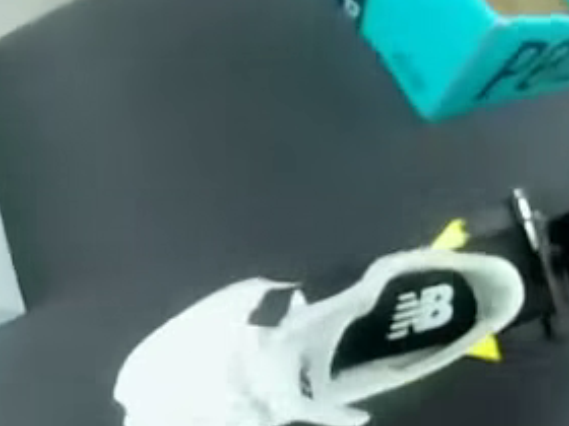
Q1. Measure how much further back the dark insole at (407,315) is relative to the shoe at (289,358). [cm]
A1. 4.2 centimetres

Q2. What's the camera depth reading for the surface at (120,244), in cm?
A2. 34.4 centimetres

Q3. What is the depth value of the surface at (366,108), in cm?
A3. 40.6 centimetres

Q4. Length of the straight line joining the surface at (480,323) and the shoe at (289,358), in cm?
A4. 14.2 centimetres

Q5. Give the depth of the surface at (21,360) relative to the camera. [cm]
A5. 30.4 centimetres

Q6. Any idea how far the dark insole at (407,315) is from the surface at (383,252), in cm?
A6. 7.1 centimetres

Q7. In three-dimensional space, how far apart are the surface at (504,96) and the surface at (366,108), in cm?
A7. 16.0 centimetres

